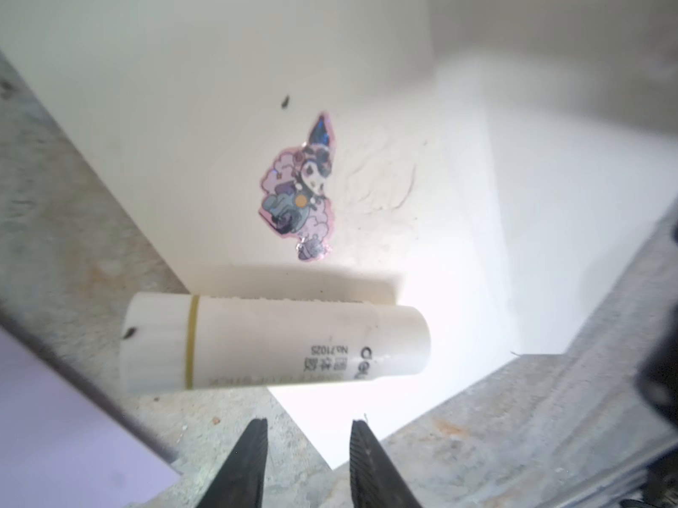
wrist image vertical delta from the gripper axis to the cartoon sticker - up: 6.9 cm
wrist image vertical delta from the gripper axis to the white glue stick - up: 3.5 cm
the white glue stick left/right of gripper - left
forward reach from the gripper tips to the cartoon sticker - 2.8 cm
